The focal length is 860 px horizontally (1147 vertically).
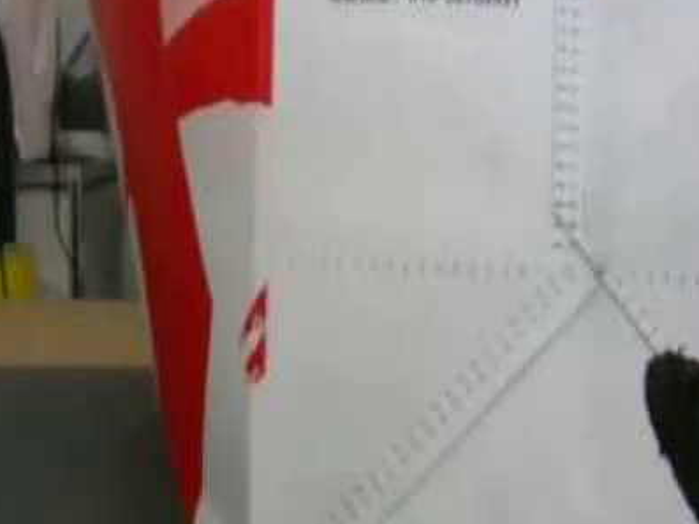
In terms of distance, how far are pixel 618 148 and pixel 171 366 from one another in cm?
15.3

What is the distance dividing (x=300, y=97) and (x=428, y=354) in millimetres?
70

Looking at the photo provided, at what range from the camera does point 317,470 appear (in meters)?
0.26

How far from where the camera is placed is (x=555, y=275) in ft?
0.89

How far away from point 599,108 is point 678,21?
3.0cm

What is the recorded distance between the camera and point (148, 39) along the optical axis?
0.947ft

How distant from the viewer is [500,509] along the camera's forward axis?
0.892ft

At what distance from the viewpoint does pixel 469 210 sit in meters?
0.27

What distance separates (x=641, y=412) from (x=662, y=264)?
0.114 ft

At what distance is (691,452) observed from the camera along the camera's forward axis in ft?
0.39

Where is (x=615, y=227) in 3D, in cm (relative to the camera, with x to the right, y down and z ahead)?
(7.9, -0.7, 27.5)

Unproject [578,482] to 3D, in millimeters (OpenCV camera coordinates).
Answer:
(71, 53, 276)

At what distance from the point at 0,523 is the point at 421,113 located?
23.2 cm

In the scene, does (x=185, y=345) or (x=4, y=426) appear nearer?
(x=185, y=345)

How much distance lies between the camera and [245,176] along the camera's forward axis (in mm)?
261

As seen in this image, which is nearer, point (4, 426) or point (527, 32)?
point (527, 32)

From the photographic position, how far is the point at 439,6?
0.868 ft

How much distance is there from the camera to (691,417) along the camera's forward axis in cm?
11.8

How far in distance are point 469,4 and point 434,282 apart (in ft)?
0.20

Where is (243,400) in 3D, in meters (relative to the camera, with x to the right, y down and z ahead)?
(-0.033, 0.033, 0.263)
